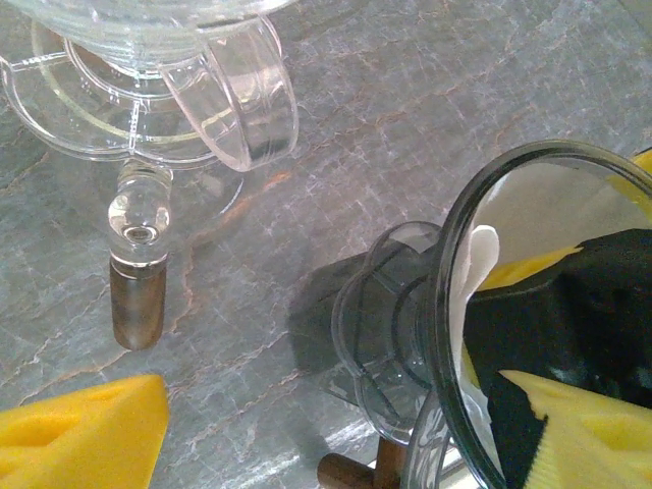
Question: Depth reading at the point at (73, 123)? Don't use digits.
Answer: Thirteen centimetres.

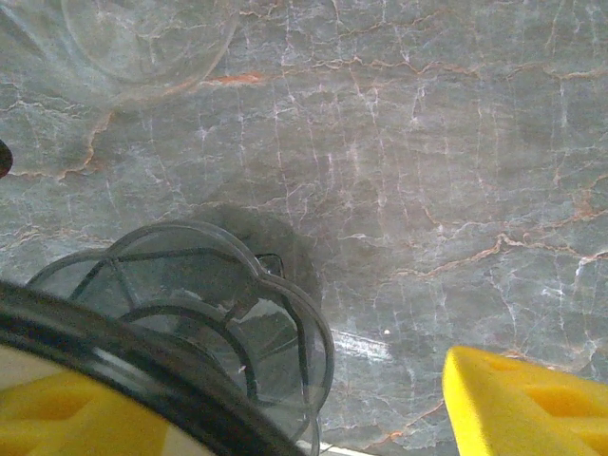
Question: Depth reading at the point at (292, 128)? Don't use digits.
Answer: Twenty centimetres.

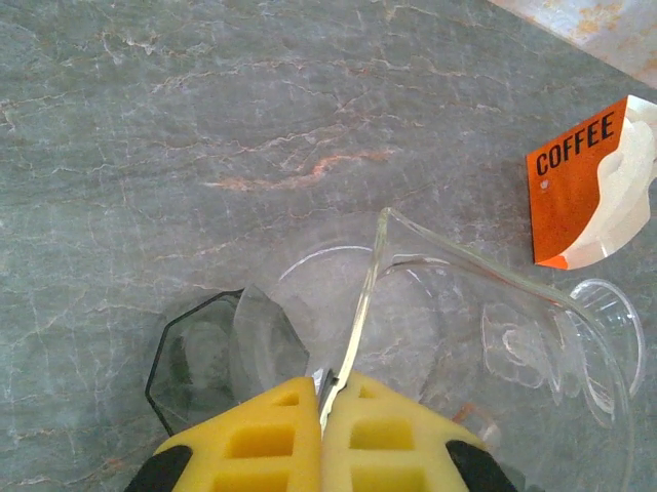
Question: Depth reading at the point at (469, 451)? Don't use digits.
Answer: Six centimetres.

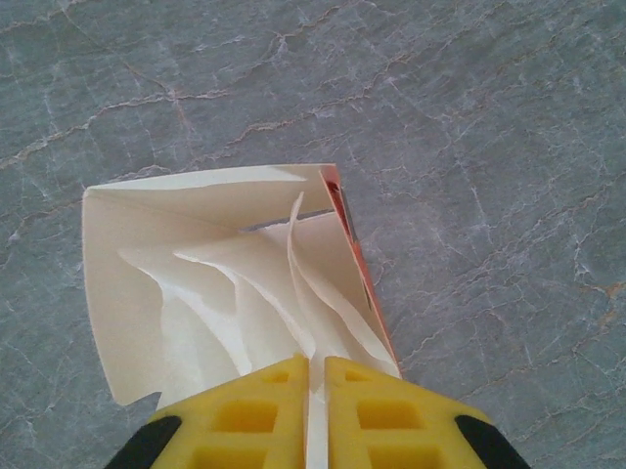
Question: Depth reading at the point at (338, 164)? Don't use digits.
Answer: Twenty-one centimetres.

